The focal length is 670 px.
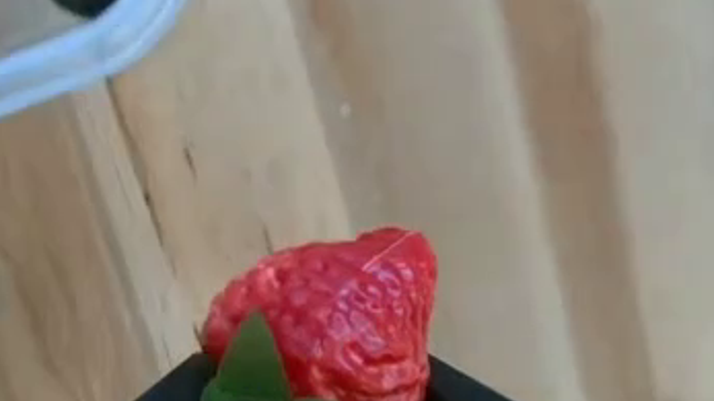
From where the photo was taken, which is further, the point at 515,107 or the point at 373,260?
the point at 515,107

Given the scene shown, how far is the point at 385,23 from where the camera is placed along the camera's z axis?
15.5 cm

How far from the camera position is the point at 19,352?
0.533 ft

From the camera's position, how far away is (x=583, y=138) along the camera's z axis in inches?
6.38

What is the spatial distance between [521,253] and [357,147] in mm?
46

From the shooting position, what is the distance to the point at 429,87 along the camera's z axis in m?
0.158

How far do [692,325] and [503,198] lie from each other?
2.17 inches

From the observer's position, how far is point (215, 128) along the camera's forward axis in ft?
0.515

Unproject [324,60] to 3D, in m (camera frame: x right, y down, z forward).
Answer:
(-0.008, -0.031, 0.156)

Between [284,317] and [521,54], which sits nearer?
[284,317]

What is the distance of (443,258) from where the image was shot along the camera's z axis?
0.164 metres

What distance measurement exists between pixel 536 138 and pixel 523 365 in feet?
0.180

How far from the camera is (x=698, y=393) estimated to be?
0.172 meters

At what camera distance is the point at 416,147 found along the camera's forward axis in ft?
0.526

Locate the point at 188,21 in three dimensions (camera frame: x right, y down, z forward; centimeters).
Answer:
(-3.9, -4.1, 15.3)

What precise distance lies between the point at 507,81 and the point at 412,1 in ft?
0.091

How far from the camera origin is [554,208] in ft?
0.538

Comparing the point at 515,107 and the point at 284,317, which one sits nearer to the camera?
the point at 284,317

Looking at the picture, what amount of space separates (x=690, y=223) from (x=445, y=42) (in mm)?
70

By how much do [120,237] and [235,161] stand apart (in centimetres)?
3.5

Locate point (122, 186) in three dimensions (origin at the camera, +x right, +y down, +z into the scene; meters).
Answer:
(-0.057, -0.004, 0.158)
